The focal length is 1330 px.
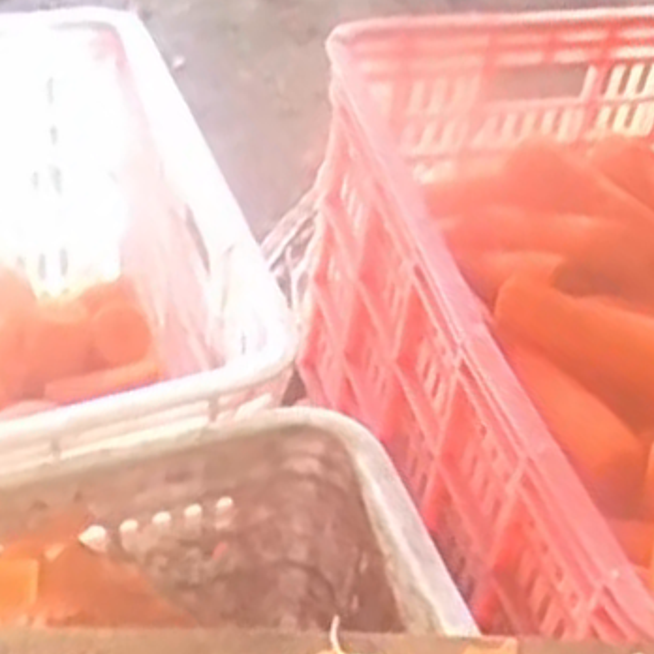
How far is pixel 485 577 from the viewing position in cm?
74.9

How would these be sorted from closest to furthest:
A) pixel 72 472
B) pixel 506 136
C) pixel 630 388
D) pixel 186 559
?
pixel 72 472
pixel 186 559
pixel 630 388
pixel 506 136

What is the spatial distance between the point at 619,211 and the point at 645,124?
0.328ft

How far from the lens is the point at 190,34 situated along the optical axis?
1.41m

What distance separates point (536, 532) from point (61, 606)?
24.3 centimetres

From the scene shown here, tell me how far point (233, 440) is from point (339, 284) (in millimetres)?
316

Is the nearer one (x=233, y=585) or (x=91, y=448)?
(x=91, y=448)

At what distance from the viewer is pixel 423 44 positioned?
90.2cm

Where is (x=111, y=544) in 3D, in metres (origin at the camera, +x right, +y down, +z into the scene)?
(-0.108, 0.109, 0.671)

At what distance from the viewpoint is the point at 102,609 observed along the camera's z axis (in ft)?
1.99

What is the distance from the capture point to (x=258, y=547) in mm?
718

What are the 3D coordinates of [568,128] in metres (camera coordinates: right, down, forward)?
(0.181, -0.148, 0.991)

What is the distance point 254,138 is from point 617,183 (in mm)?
459

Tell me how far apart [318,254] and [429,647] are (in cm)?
46.9

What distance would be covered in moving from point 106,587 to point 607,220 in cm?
49.6

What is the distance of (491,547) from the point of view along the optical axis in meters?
0.74

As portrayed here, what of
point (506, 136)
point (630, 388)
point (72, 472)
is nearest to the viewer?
point (72, 472)

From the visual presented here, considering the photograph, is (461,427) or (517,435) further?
(461,427)

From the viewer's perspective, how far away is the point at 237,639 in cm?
54.3

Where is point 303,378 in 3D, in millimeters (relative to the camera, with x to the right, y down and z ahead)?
(-18, 40, 1045)

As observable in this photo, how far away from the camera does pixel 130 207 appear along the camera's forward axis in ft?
3.09

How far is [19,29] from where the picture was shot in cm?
87.2
